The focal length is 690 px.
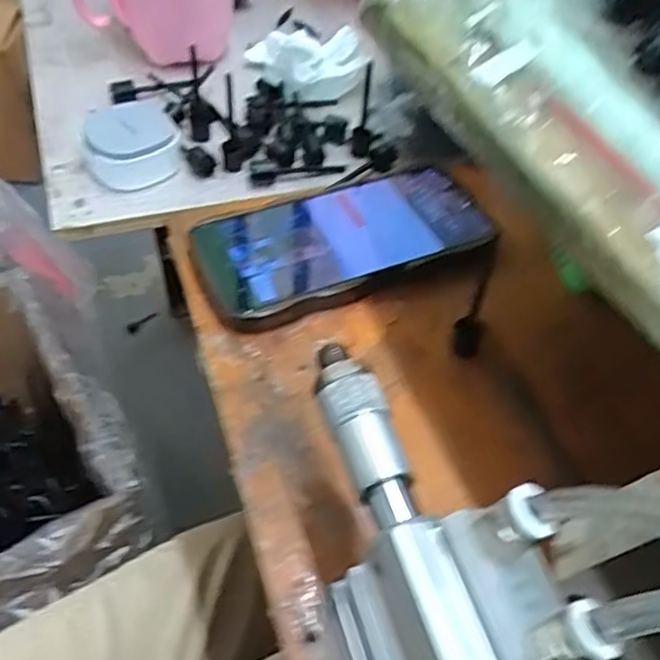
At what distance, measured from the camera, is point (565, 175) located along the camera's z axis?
9.08 inches

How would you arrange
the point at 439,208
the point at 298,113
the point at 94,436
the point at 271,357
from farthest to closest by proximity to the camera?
the point at 94,436 → the point at 298,113 → the point at 439,208 → the point at 271,357

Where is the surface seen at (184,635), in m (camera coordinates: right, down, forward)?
(-0.086, 0.181, 0.411)

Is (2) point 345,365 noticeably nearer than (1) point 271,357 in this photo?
Yes

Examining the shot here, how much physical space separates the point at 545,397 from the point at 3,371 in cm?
65.1

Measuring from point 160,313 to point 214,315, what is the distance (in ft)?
3.13

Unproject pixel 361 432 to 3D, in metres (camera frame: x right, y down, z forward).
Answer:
(0.011, 0.035, 0.235)

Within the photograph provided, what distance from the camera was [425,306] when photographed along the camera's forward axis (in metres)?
0.37

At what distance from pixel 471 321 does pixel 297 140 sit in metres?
0.19

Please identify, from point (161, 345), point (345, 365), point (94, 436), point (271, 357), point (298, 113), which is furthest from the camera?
point (161, 345)

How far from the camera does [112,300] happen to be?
129.1 cm

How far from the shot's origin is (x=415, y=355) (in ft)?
1.15

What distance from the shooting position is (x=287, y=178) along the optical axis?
43.4 cm

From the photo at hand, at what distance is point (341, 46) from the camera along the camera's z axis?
500mm

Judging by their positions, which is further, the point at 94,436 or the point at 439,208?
the point at 94,436

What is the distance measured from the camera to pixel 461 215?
0.40m

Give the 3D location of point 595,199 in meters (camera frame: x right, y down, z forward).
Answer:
(0.084, -0.041, 0.220)

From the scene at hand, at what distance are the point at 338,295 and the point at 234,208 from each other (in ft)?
0.30

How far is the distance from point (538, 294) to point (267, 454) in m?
0.17

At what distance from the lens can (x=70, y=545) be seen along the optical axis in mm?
542

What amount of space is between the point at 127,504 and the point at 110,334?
2.336ft

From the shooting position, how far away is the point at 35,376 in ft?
2.65
